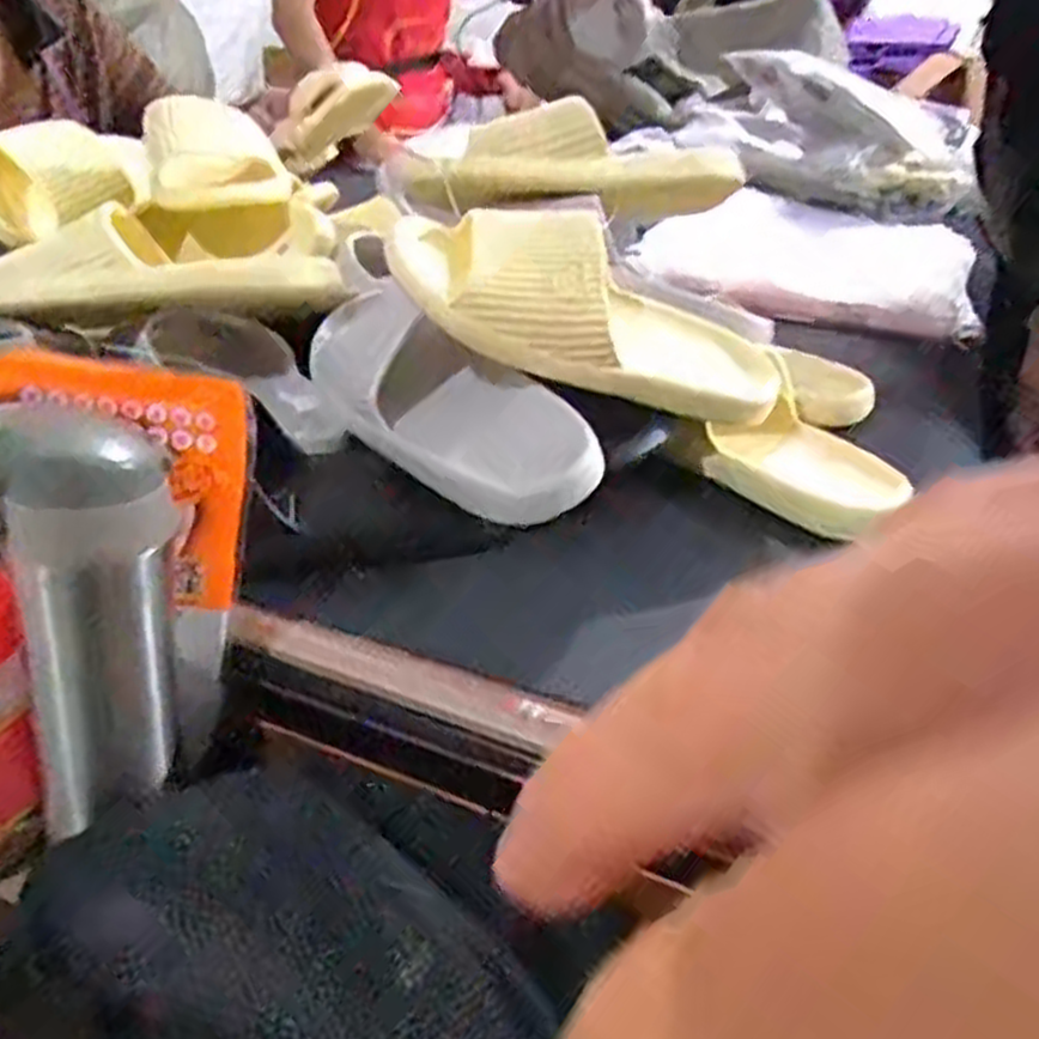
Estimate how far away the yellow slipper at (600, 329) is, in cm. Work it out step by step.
Edge pixels: (386, 259), (778, 369)
Physical size across the line of sight ≈ 24.2 cm
Size in pixels = √((778 - 386)² + (369 - 259)²) = 407 px
Focal length ≈ 930 px
Depth = focal length × physical size / size in pixels = 930 × 24.2 / 407 = 55.3 cm
